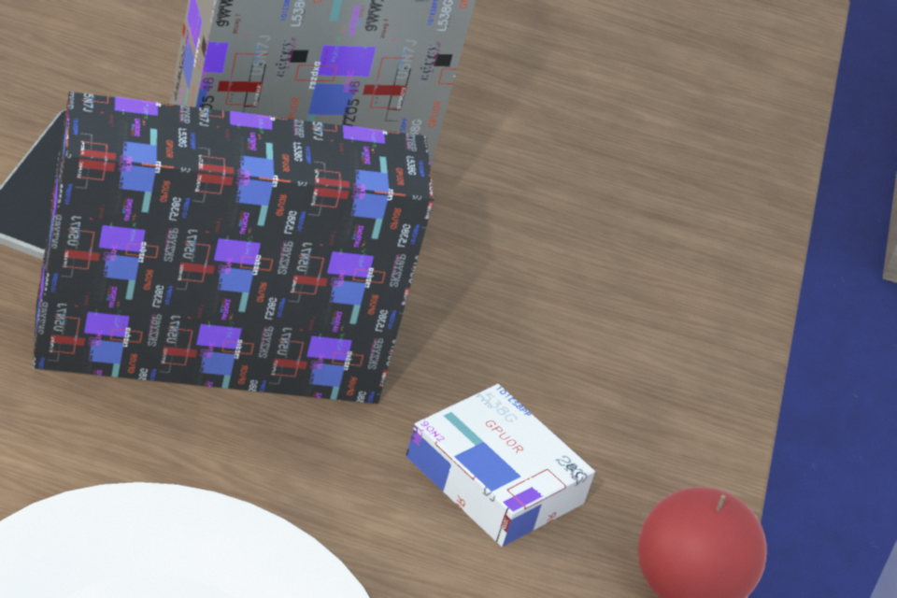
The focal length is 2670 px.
Operator: From where this photo was taken, how far away is the box near (229, 249)?
Robot: 1.51 m
Operator: Give me the direct distance from the spot at pixel (823, 359) to the box near (229, 249).
Robot: 1.46 m
Operator: Depth to the spot at pixel (823, 359), please.
Robot: 2.87 m
Operator: Can you tell how far the spot at pixel (204, 161) is from the camera?
Robot: 1.48 m
